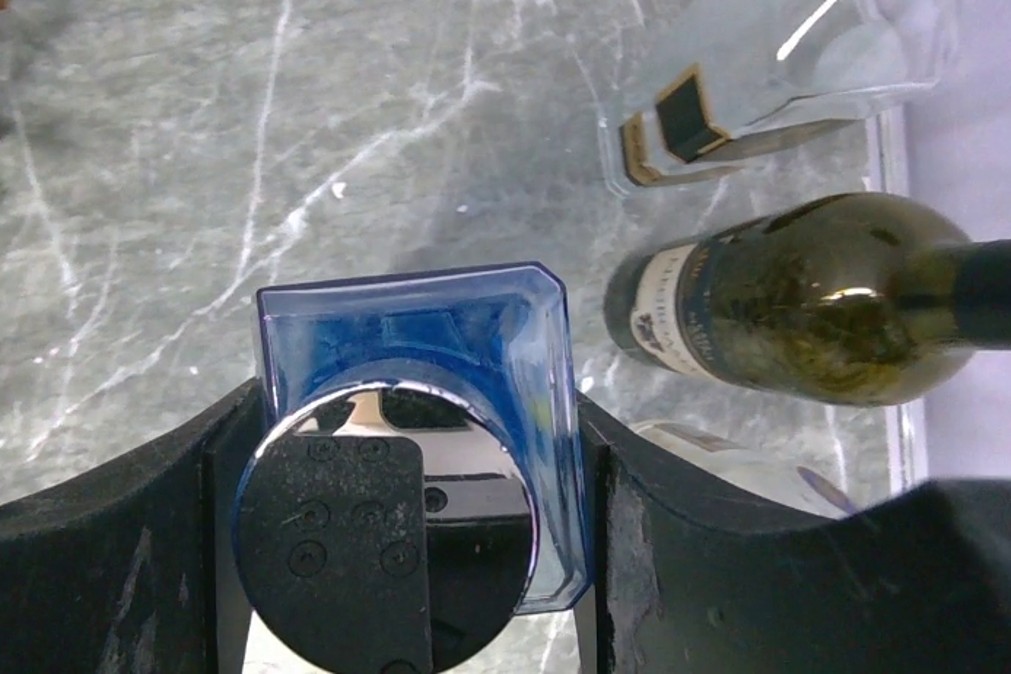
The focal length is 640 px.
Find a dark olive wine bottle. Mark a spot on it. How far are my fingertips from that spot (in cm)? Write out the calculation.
Where the fingertips would meet: at (420, 400), depth: about 14.9 cm
Dark olive wine bottle: at (835, 302), depth: about 19.7 cm
Ahead = object depth - fingertip depth = 19.7 - 14.9 = 4.8 cm
Right of the fingertips: about 12.8 cm
Down from the fingertips: about -2.4 cm
Distance = sqrt(ahead^2 + right^2 + down^2) = sqrt(4.8^2 + 12.8^2 + (-2.4)^2) = 13.9 cm
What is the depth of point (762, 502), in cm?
7.9
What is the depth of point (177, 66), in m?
0.38
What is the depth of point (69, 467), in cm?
38.2
